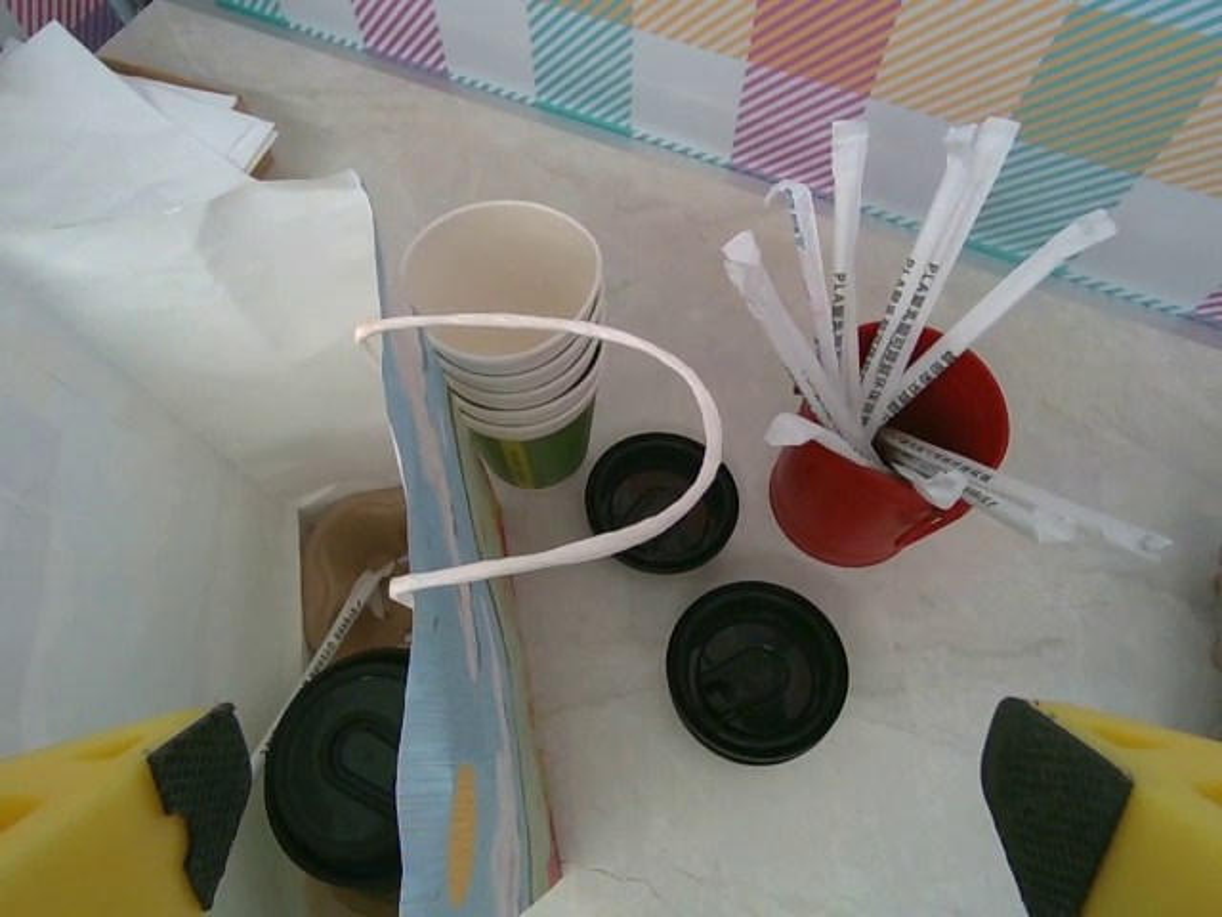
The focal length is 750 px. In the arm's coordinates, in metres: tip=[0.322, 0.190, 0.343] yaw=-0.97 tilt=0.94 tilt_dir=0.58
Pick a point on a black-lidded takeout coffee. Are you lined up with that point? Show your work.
Black-lidded takeout coffee: pixel (354, 767)
Going straight down, the gripper lands at: (603, 823)
Offset right in the picture: about -0.097 m
Offset up in the picture: about 0.016 m
Picture right, in the arm's axes = (cos(yaw), sin(yaw)) = (cos(-0.97), sin(-0.97)) = (0.565, -0.825)
Picture up, in the arm's axes = (-sin(yaw), cos(yaw)) = (0.825, 0.565)
Move = offset right * picture right + offset up * picture up = -0.097 * (0.565, -0.825) + 0.016 * (0.825, 0.565) = (-0.042, 0.089) m
Goal = tip + move = (0.322, 0.190) + (-0.042, 0.089) = (0.280, 0.279) m
Length of the move = sqrt((-0.042)^2 + 0.089^2) = 0.098 m
Lined up (within 0.02 m)? 0.098 >= 0.02, so no
